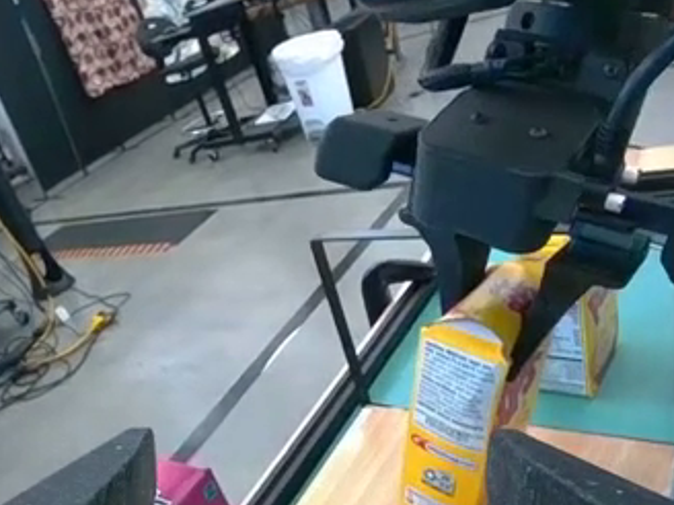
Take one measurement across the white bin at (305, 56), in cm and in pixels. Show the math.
Real size ≈ 36.9 cm
Opposite edges: (290, 94), (344, 71)
Size in the image = √((344 - 290)² + (94 - 71)²) = 59 px
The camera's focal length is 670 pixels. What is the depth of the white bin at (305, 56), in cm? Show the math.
Distance from the camera = focal length · real size / size in the image = 670 · 36.9 / 59 = 419.0 cm
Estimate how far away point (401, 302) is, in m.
0.641
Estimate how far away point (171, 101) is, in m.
6.199
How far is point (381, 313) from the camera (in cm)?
68.2
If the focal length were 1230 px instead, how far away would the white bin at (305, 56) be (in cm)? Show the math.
Distance from the camera = focal length · real size / size in the image = 1230 · 36.9 / 59 = 769.3 cm
